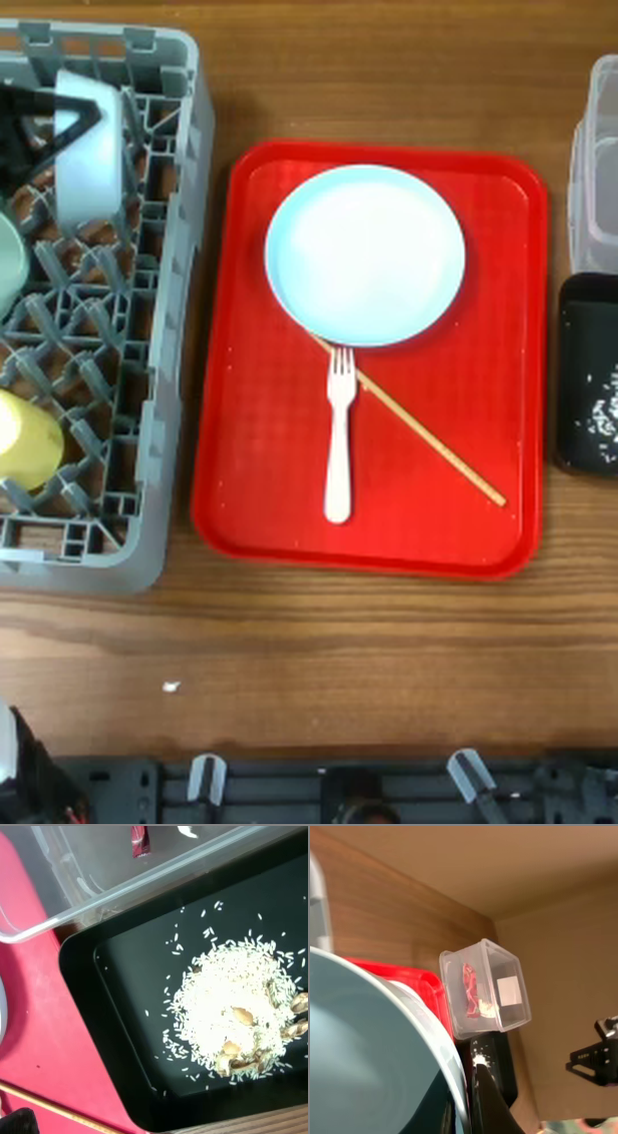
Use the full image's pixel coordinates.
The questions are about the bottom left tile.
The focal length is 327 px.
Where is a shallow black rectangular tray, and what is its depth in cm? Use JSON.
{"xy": [127, 1097], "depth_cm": 29.5}
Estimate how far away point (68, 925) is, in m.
0.299
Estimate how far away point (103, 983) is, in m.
0.299
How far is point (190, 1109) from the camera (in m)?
0.301
